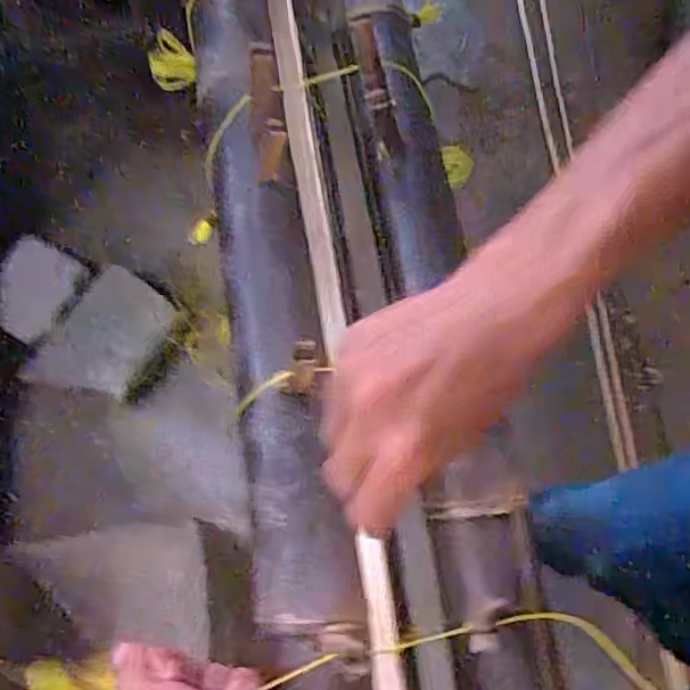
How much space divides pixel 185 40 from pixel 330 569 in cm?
45.1

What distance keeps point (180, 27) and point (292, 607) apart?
1.542 ft

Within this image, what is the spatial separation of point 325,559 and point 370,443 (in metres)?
0.14

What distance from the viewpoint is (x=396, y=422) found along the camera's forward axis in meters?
0.25

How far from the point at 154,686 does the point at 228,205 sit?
29.7 centimetres

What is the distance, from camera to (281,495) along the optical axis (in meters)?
0.37

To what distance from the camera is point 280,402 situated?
1.280 feet

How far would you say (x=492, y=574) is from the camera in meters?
0.36

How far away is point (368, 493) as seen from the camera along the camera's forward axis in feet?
0.84

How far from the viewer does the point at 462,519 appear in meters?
0.36

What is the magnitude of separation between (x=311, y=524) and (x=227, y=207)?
0.738 ft

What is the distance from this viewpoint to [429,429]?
0.25m

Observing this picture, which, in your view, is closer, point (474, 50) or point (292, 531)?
point (292, 531)

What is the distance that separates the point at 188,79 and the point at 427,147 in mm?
245

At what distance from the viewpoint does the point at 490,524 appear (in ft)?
1.19

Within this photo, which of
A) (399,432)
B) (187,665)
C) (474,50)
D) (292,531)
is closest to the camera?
(399,432)

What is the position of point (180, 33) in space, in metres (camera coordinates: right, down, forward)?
(-0.140, -0.265, 0.551)

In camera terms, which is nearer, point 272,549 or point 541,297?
point 541,297

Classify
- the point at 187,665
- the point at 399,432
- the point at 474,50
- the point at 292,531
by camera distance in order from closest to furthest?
the point at 399,432, the point at 187,665, the point at 292,531, the point at 474,50

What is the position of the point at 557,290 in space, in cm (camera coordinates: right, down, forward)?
(9.0, -2.3, 27.5)

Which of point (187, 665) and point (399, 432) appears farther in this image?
point (187, 665)

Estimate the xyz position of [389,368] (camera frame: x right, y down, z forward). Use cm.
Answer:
(1.8, 0.9, 26.1)

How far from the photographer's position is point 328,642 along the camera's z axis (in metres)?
0.34
